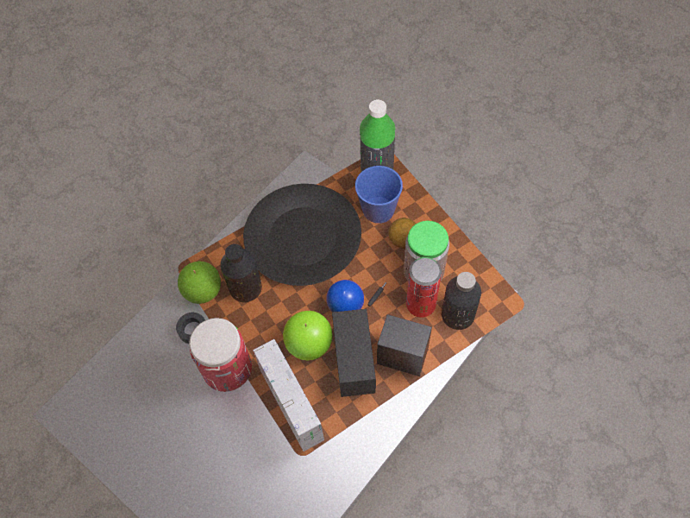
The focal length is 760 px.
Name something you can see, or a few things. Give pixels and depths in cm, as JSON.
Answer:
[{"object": "plate", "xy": [303, 234], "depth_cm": 143.6}, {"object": "jar", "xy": [220, 355], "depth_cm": 119.3}, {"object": "bottle", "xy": [377, 137], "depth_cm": 136.5}, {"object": "ball", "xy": [400, 231], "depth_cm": 137.5}]

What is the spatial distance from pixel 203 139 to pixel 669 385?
1489mm

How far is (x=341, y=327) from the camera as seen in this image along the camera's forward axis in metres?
1.271

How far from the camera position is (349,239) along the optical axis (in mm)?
1418

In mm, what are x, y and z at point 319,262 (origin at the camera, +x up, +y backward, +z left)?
(-7, -1405, 47)

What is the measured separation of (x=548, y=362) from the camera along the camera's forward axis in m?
1.956

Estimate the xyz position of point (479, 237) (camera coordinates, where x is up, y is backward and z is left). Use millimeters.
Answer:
(59, -2138, -377)

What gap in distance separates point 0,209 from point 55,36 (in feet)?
2.248

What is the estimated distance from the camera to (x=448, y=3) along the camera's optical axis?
8.453 feet

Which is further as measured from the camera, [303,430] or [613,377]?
[613,377]

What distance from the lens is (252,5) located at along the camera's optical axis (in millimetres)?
2600

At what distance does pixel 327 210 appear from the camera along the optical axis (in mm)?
1457

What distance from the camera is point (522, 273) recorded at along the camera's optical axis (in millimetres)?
2080

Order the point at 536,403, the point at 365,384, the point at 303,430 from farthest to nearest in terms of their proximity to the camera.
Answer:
the point at 536,403, the point at 365,384, the point at 303,430

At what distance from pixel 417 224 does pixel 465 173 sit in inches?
39.04

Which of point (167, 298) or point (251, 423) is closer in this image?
point (251, 423)

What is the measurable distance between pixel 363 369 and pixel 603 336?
98.9 centimetres

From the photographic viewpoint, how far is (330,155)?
90.12 inches
